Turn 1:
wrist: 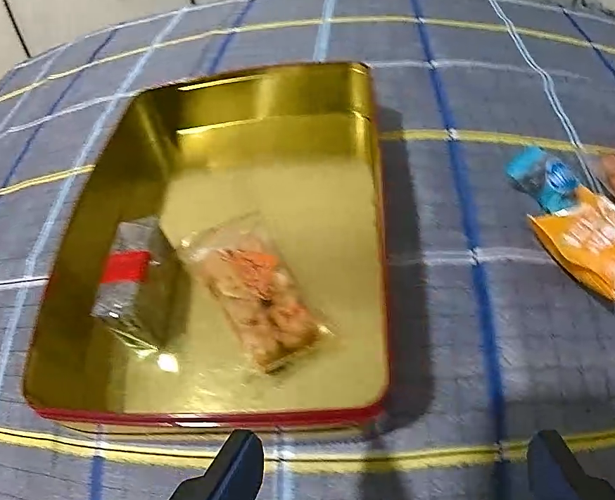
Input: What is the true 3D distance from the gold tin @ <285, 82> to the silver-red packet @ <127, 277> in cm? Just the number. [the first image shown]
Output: 17.2
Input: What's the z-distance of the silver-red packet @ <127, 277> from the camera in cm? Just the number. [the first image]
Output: 20.9
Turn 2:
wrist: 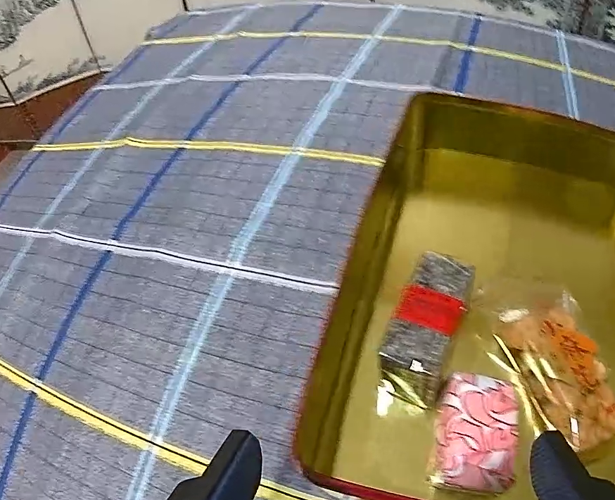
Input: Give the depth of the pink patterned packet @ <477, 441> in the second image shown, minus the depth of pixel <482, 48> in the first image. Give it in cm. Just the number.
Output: -23.3
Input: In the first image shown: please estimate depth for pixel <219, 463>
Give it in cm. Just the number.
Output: 9.1
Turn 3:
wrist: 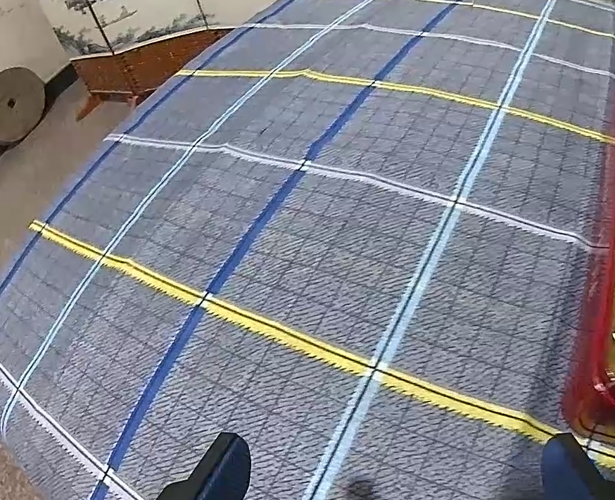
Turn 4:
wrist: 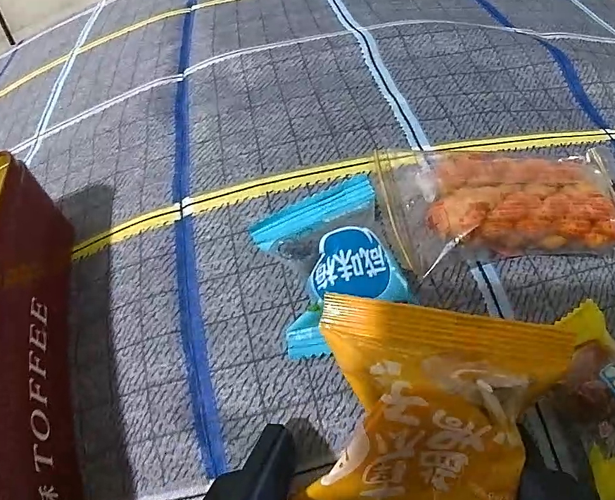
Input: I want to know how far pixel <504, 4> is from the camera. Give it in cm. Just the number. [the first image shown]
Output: 45.5
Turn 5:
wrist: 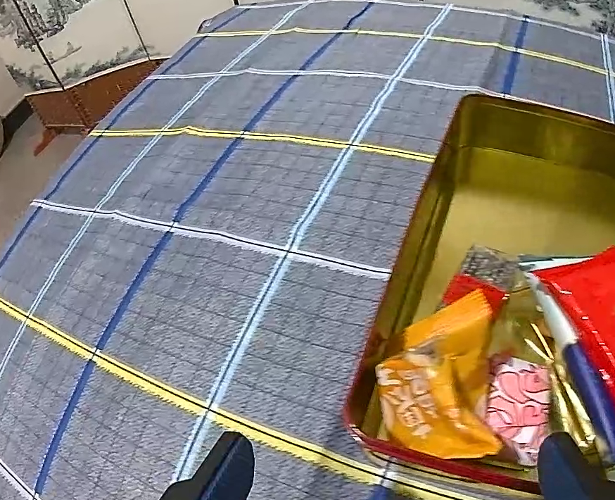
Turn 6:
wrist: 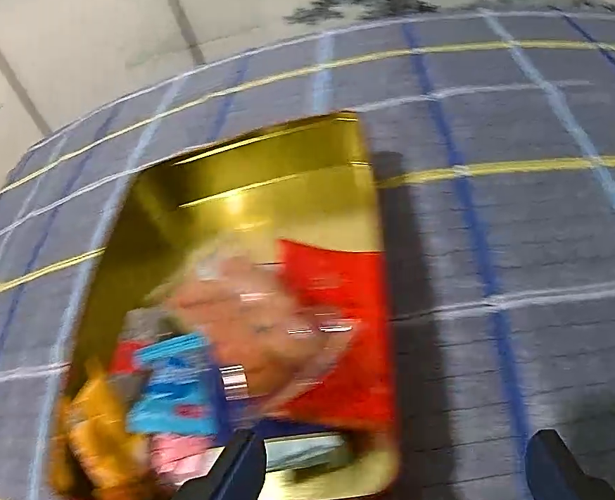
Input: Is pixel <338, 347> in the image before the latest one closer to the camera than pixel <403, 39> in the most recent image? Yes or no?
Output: yes
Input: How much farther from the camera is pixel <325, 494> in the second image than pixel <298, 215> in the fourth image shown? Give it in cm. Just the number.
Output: 2.5
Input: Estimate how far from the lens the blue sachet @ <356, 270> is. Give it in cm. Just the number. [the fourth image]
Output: 12.3
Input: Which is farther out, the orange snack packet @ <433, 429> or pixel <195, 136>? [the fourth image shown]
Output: pixel <195, 136>
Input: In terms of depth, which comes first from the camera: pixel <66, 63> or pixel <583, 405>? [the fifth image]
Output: pixel <583, 405>
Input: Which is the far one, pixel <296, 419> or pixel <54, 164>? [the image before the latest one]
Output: pixel <54, 164>
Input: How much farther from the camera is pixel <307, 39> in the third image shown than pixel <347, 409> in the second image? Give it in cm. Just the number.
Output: 22.5
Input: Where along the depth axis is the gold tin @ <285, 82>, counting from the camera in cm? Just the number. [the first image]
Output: 29.5
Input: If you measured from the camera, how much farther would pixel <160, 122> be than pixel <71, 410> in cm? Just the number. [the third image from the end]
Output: 7.9
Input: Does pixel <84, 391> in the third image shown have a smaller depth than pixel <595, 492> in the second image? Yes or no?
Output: no
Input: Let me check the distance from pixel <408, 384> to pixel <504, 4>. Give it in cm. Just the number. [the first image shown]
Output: 50.6
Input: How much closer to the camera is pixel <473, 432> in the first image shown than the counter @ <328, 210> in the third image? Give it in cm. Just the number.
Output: 7.7
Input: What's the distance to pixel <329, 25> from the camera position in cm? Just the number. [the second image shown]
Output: 46.9
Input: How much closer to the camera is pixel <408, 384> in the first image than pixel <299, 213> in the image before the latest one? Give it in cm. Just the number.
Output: 10.1
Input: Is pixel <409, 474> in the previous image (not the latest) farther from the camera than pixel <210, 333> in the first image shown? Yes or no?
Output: no
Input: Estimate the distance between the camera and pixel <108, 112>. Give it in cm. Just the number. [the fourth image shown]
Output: 22.7
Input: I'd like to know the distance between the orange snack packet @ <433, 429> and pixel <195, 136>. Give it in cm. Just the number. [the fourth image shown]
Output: 16.9
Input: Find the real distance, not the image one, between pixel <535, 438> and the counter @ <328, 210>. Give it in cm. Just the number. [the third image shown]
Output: 16.4
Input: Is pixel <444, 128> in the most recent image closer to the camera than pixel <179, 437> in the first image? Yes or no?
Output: no
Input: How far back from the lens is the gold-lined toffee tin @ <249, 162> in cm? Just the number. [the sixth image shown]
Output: 30.9
